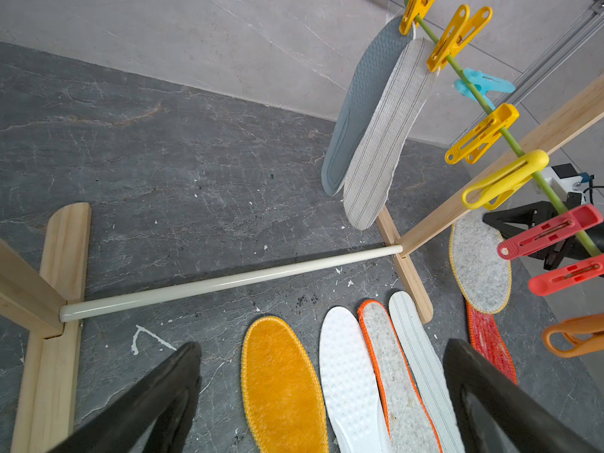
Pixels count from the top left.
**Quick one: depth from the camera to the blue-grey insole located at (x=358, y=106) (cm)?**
roughly 31.7 cm

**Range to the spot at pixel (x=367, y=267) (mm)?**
roughly 395 mm

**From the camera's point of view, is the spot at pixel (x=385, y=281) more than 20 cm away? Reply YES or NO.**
YES

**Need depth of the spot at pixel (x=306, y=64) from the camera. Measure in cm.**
roughly 48.7 cm

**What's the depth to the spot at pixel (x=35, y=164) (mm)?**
roughly 310 mm

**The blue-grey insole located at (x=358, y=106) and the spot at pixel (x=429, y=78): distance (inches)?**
roughly 3.9 in

